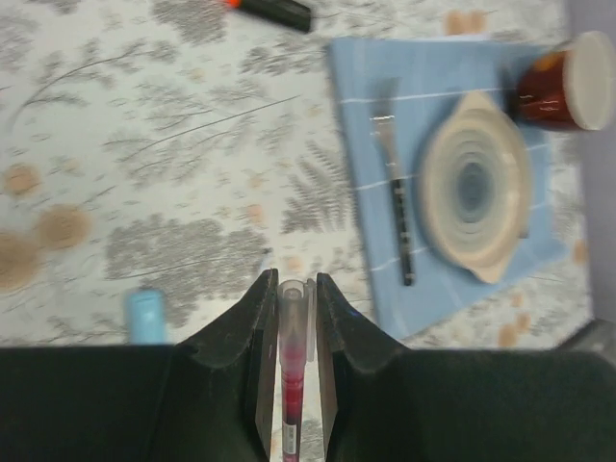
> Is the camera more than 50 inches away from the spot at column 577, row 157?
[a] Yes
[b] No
[b]
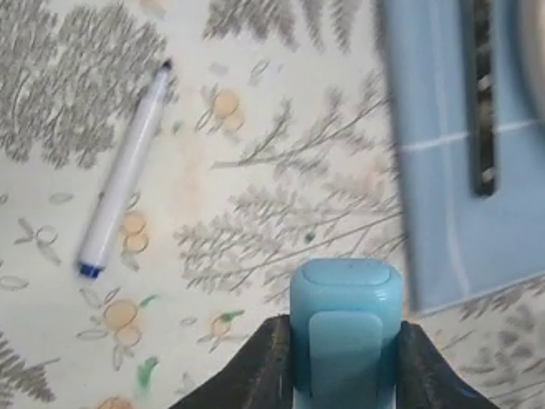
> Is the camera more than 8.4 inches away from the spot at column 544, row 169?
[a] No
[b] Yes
[b]
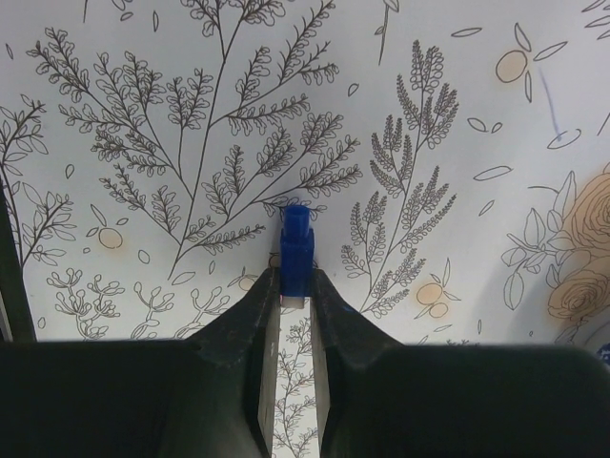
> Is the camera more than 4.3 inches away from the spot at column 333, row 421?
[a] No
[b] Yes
[a]
